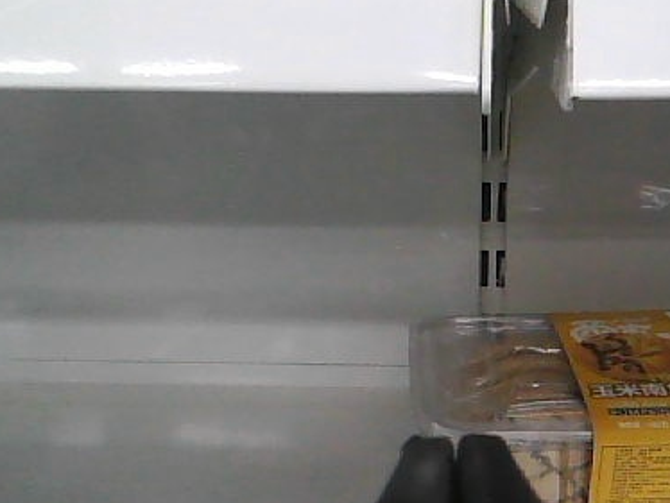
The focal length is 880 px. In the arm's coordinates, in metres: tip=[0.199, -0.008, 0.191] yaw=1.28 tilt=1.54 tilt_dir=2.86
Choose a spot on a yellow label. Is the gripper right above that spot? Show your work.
Yellow label: pixel (651, 435)
Where the gripper would land: below the picture
Offset right in the picture ≈ 0.097 m
Offset up in the picture ≈ 0.257 m
Picture right, in the arm's axes = (cos(yaw), sin(yaw)) = (cos(1.28), sin(1.28)) = (0.287, 0.958)
Picture up, in the arm's axes = (-sin(yaw), cos(yaw)) = (-0.958, 0.287)
Move = offset right * picture right + offset up * picture up = 0.097 * (0.287, 0.958) + 0.257 * (-0.958, 0.287) = (-0.218, 0.167) m
Target = tip + move = (0.199, -0.008) + (-0.218, 0.167) = (-0.019, 0.159) m
Length of the move = sqrt((-0.218)^2 + 0.167^2) = 0.275 m
Lined up (within 0.02 m)? 0.275 >= 0.02, so no
